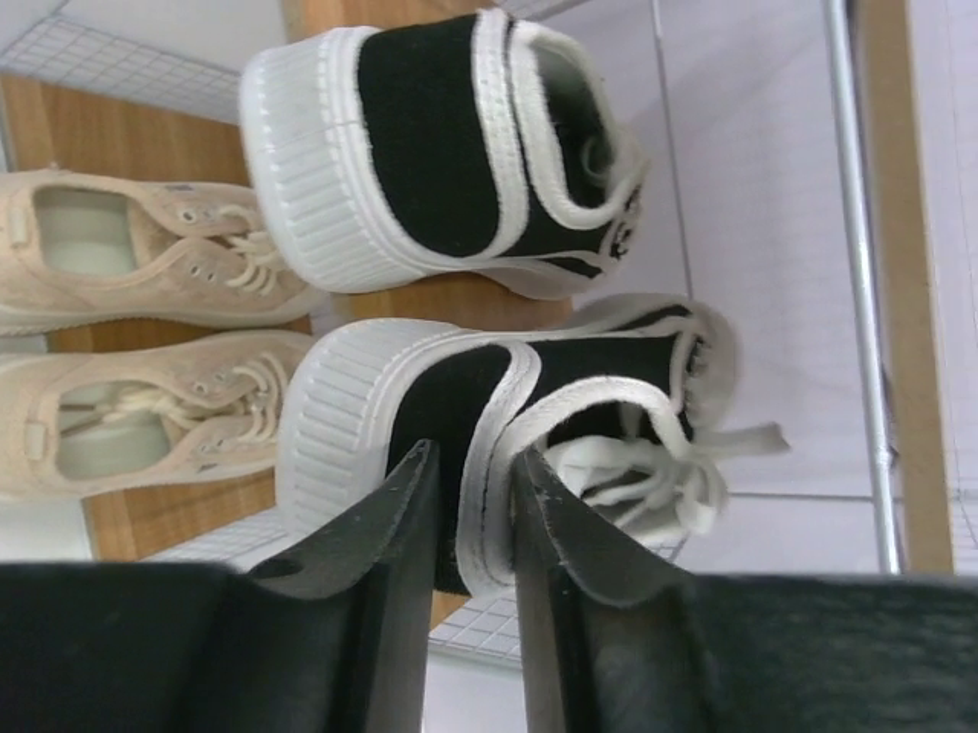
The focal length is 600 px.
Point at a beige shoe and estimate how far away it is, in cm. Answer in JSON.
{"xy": [185, 413], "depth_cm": 32.9}
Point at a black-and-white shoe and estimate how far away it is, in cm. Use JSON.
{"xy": [419, 151], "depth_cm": 15.5}
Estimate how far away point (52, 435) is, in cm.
26.2
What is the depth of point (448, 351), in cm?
15.8
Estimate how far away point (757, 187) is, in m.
0.412
